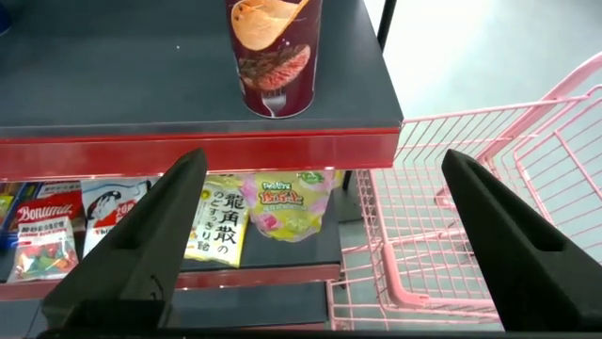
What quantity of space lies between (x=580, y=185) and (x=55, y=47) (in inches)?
70.27

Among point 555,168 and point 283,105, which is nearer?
point 283,105

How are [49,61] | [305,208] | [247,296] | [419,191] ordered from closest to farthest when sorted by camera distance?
[49,61]
[305,208]
[247,296]
[419,191]

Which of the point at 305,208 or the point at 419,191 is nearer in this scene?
the point at 305,208

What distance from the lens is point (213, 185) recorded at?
682 mm

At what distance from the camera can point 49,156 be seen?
257 mm

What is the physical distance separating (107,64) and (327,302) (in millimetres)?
872

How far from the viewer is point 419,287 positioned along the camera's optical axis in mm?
1068

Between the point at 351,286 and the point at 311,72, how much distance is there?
962mm

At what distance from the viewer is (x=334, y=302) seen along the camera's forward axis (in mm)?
1008

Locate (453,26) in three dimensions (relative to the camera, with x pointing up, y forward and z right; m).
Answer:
(0.990, 2.104, 1.047)

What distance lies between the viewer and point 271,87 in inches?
9.17

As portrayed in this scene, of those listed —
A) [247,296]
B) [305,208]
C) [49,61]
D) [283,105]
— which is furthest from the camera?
[247,296]

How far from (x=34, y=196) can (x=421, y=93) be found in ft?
5.69

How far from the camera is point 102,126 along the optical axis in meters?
0.26

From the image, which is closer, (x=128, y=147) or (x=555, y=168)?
(x=128, y=147)

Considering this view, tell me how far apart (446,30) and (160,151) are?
231.6 centimetres

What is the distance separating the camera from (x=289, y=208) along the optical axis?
22.47 inches

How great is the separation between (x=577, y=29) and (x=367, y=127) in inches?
110.32

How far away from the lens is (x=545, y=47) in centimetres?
202.1

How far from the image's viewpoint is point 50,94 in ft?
0.93

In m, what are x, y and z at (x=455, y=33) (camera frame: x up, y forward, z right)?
(0.927, 2.065, 1.040)

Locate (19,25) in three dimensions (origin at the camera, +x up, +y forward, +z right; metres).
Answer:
(0.165, 0.349, -0.320)
